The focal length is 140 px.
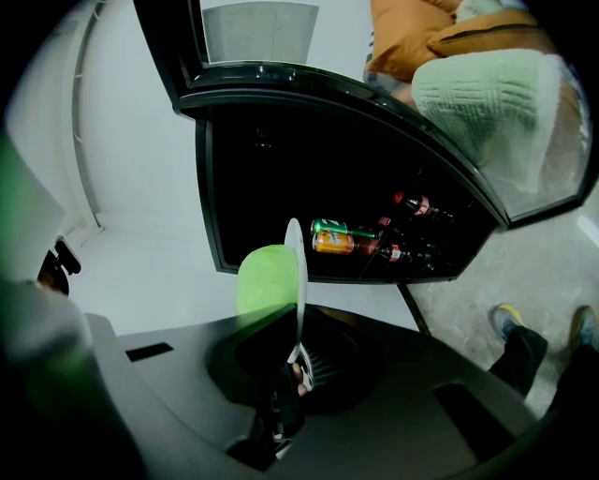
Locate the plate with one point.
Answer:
[301,265]

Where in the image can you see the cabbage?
(262, 277)

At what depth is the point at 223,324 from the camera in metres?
0.061

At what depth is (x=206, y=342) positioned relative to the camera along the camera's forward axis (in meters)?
0.045

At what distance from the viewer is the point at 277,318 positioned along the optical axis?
78mm

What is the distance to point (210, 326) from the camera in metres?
0.056

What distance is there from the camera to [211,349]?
1.67 inches

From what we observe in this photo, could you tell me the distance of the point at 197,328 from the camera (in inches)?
2.03

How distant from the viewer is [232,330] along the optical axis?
5.8 centimetres
